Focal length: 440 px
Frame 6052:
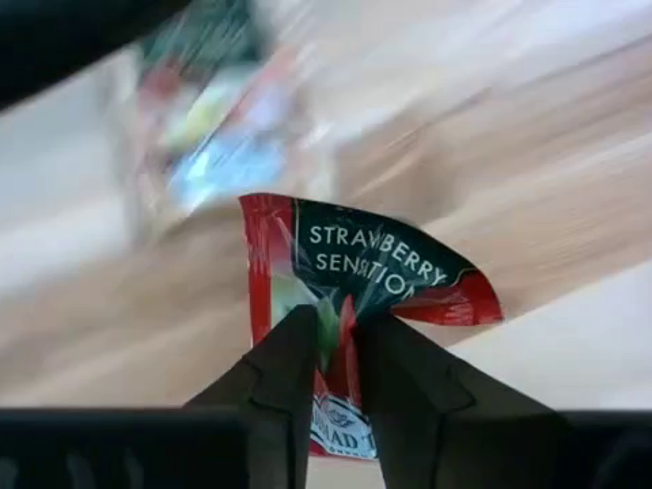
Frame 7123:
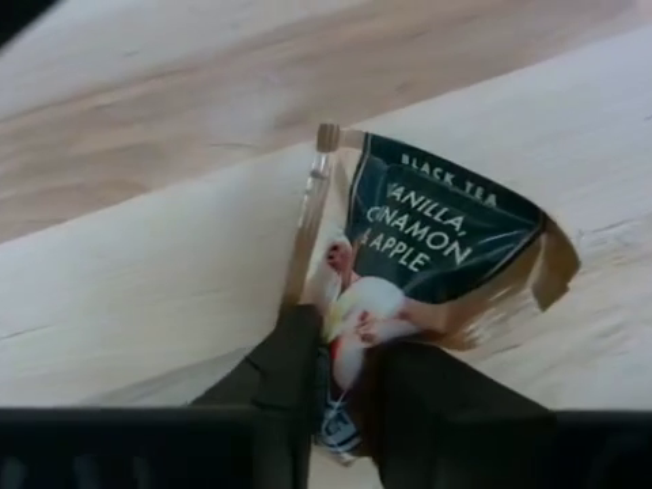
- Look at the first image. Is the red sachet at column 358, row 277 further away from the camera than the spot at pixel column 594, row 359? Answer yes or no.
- no
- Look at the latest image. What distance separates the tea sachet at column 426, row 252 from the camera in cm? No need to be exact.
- about 9 centimetres
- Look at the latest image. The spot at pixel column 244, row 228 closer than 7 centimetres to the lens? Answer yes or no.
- no
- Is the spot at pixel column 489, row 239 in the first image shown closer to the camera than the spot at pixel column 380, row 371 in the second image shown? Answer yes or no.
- no
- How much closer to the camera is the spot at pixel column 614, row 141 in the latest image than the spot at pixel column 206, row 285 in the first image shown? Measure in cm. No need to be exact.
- 4 centimetres
